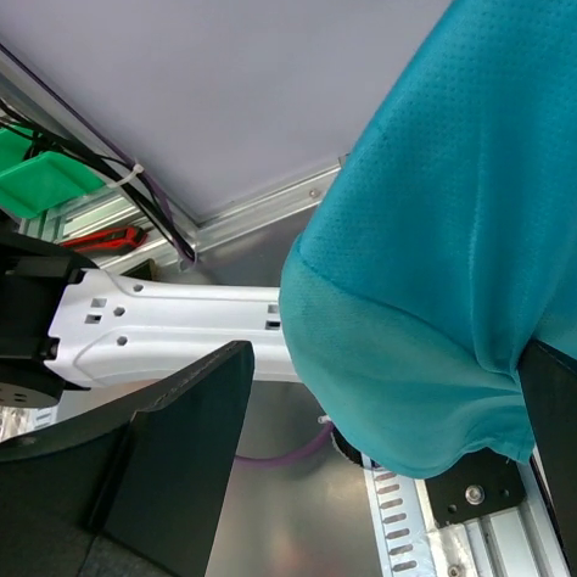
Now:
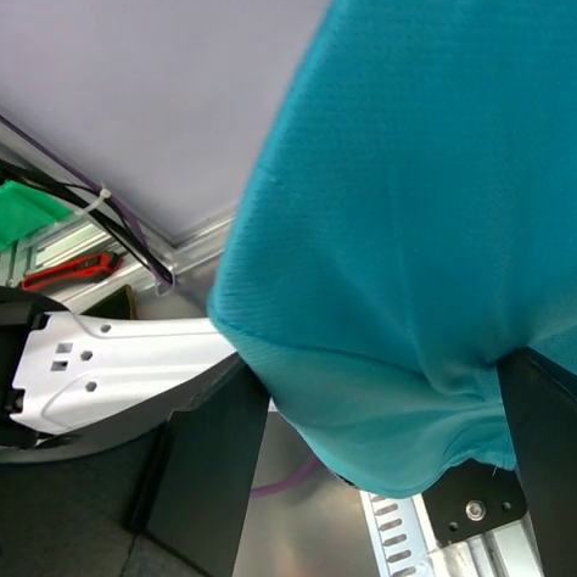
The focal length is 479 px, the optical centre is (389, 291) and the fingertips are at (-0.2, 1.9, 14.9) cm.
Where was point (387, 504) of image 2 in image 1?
[389, 484]
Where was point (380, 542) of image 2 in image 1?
[380, 519]
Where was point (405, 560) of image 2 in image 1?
[404, 538]
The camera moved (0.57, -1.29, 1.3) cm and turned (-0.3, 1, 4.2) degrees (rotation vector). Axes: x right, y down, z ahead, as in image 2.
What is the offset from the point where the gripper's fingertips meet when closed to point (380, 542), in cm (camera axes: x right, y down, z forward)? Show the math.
In image 1: (380, 519)
Lens distortion: small
Without the rotation = (380, 519) rotated by (0.3, -1, -4.2) degrees = (388, 516)
Disparity in y = 516 - 542 = -26 px
Pixels from centre = 516 - 291 = 225 px
Depth = (focal length * move down - pixels from centre * move ahead) / disparity = (479 * (-1.29) - 225 * 1.3) / (-26) = (-617.91 - 292.5) / (-26) = -910.41 / (-26) = 35.0 cm
Right of the camera: about -0.7 cm
Down from the camera: about 18.5 cm
From the fingertips = (right, down, depth) - fingertips = (-0.7, 18.5, 35.0) - (-0.2, 1.9, 14.9) = (-0.5, 16.6, 20.1) cm
Would closing now pinch that exact spot? no
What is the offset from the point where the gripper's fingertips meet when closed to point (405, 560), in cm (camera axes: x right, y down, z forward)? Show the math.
In image 1: (404, 538)
Lens distortion: small
Without the rotation = (404, 538) rotated by (0.3, -1, -4.2) degrees = (414, 533)
Disparity in y = 533 - 560 = -27 px
Pixels from centre = 533 - 291 = 242 px
Depth = (focal length * move down - pixels from centre * move ahead) / disparity = (479 * (-1.29) - 242 * 1.3) / (-27) = (-617.91 - 314.6) / (-27) = -932.51 / (-27) = 34.5 cm
Right of the camera: about 1.2 cm
Down from the camera: about 19.6 cm
From the fingertips = (right, down, depth) - fingertips = (1.2, 19.6, 34.5) - (-0.2, 1.9, 14.9) = (1.4, 17.7, 19.6) cm
Would closing now pinch that exact spot? no
